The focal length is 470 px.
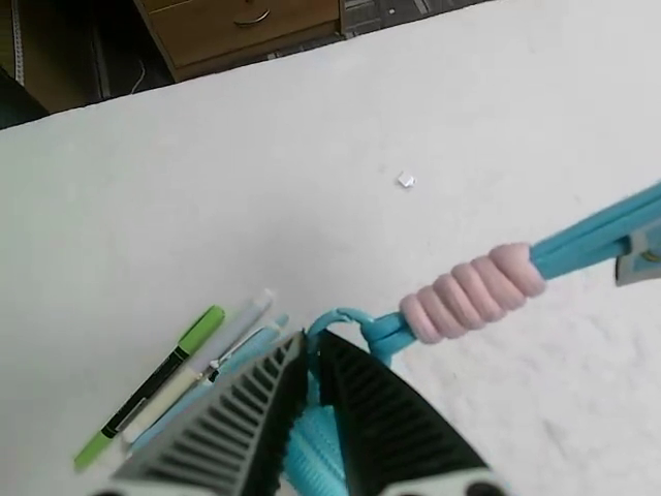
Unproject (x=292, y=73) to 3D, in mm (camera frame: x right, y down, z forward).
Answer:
(-34, -157, 417)

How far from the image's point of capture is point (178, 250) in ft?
1.213

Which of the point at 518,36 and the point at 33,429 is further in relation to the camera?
the point at 518,36

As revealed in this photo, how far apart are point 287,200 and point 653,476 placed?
0.318m

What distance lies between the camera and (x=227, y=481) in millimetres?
79

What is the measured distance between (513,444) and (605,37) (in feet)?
1.146

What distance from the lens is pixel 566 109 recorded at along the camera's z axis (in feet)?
1.272

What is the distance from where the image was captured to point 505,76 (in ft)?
1.316

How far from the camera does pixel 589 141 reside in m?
0.377

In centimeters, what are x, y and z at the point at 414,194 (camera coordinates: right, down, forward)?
(6.7, -4.4, 37.2)

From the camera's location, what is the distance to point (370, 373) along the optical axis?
10.7 cm

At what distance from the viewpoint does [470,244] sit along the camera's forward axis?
0.356 meters

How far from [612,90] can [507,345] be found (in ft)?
0.776

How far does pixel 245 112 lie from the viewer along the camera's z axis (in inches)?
16.07

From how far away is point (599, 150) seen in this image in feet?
1.227

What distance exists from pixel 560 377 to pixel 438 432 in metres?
0.279

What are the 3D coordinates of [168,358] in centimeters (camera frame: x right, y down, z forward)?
(-11.5, 7.7, 33.3)

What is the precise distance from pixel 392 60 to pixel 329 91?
0.063 metres

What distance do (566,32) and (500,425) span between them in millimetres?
337
